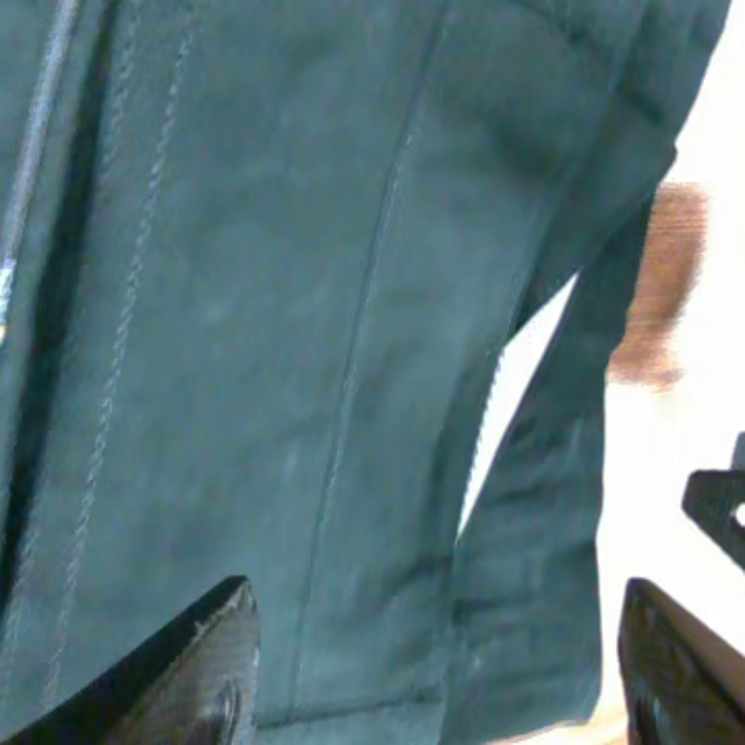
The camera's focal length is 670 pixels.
three-part TCP move to the fabric at (340, 174): left: 0.027 meters; up: 0.041 meters; forward: 0.112 meters
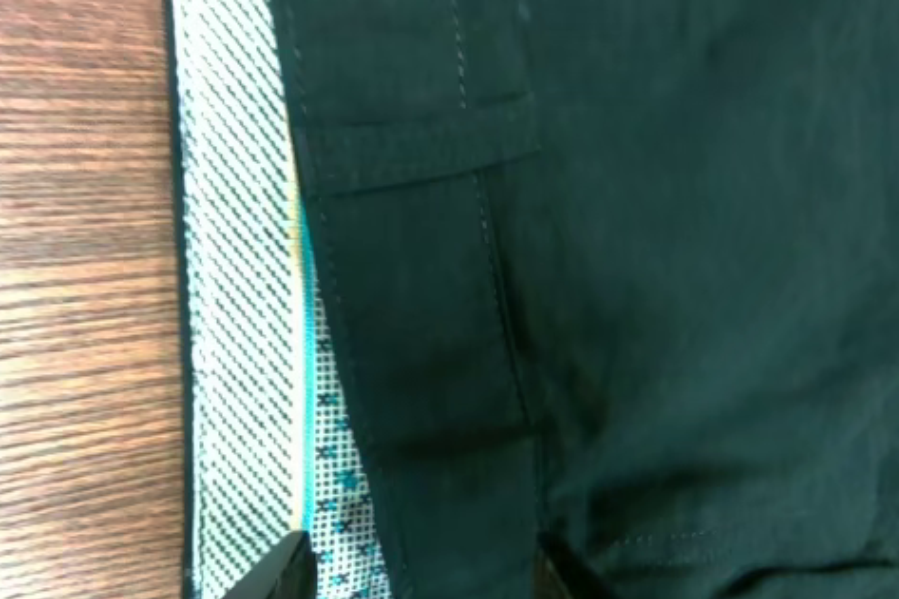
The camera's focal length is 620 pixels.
three-part TCP move to the fabric at (679, 282): right: 0.061 meters; up: 0.020 meters; forward: 0.069 meters
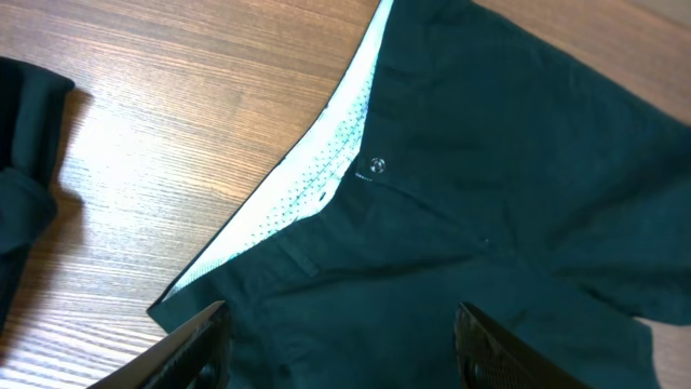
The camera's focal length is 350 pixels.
three-part TCP move to the fabric at (35, 90): left: 0.236 meters; up: 0.028 meters; forward: 0.201 meters
